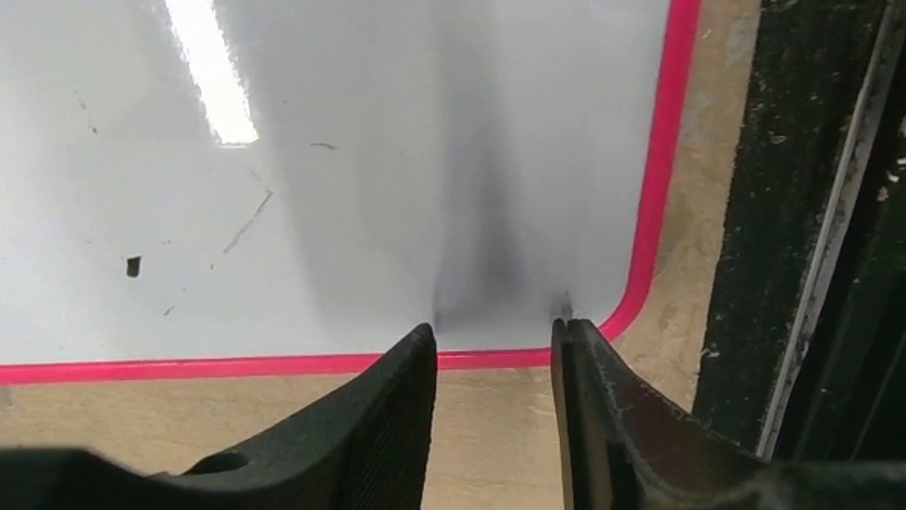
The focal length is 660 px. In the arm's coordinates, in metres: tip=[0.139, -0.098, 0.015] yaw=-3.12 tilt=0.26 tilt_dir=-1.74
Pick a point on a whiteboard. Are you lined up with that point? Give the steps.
Whiteboard: pixel (285, 75)
Spot straight below the gripper: (505, 307)
Error right in the image ≈ -0.039 m
Error up in the image ≈ 0.059 m
Image right, in the arm's axes = (cos(yaw), sin(yaw)) = (cos(-3.12), sin(-3.12)) = (-1.000, -0.022)
Image up, in the arm's axes = (-sin(yaw), cos(yaw)) = (0.022, -1.000)
Move = error right · image right + error up · image up = -0.039 · (-1.000, -0.022) + 0.059 · (0.022, -1.000) = (0.040, -0.058) m
Target = tip + move = (0.139, -0.098) + (0.040, -0.058) = (0.179, -0.156) m
Distance to move = √(0.040² + (-0.058)²) = 0.070 m
Lined up (within 0.02 m)? 0.070 ≥ 0.02, so no
